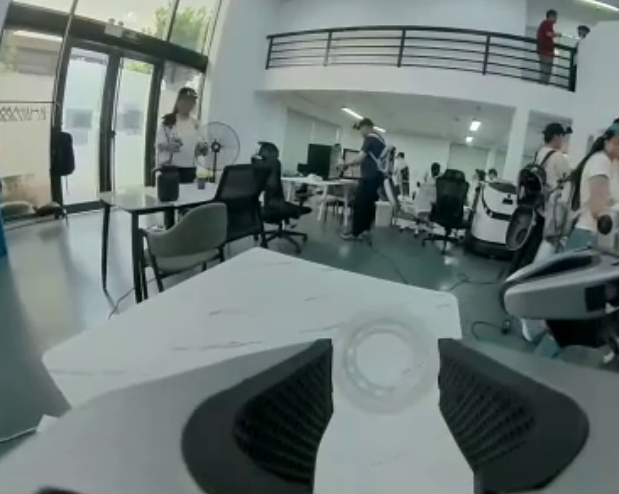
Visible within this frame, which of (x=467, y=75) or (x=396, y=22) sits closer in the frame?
(x=467, y=75)

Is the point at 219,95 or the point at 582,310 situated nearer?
the point at 582,310

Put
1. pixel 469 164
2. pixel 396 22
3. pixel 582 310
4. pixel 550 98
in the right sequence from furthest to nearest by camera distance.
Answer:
pixel 469 164, pixel 396 22, pixel 550 98, pixel 582 310

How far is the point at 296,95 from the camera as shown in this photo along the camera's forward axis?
5.44m

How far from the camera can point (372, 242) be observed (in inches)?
137.67

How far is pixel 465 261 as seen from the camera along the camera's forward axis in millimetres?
2909

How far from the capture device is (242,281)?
2.426ft

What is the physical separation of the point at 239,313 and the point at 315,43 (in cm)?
577.8

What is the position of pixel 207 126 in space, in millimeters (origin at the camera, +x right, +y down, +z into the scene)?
(-1901, -2065, 4325)

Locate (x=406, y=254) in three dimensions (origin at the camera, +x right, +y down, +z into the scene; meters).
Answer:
(1.222, 0.115, 3.109)

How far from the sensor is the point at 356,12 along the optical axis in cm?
381.8

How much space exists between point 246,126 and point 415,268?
4.73 meters

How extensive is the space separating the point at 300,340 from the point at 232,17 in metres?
6.01

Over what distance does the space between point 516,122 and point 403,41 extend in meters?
2.53

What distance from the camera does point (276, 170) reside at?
8.368 ft

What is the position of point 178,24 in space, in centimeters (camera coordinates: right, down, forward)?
(-263.5, -377.9, 360.5)

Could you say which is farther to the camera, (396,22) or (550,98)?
(396,22)

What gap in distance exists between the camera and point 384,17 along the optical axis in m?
3.57

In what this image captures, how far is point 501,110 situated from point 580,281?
5083mm

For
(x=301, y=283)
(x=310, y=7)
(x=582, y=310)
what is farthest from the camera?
(x=310, y=7)

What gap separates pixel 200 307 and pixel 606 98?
14.034 ft

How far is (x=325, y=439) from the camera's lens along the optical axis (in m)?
0.33

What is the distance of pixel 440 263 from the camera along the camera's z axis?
286.5 centimetres
